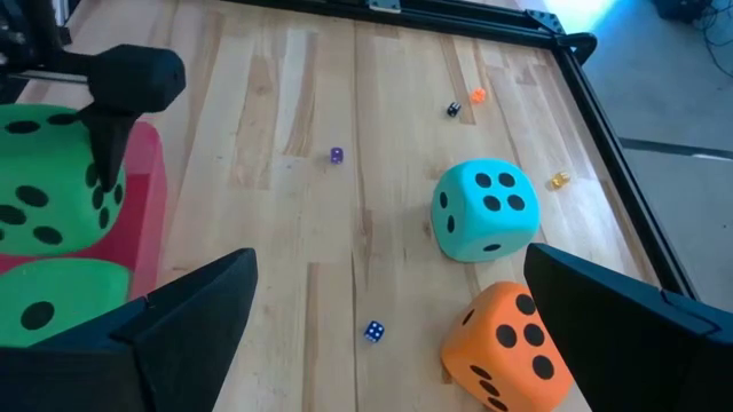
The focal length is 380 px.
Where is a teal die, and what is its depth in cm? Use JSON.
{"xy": [485, 196], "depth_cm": 34.4}
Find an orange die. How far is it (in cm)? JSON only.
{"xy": [502, 361], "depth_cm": 26.7}
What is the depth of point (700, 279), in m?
1.51
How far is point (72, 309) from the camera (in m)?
0.23
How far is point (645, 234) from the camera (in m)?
0.45
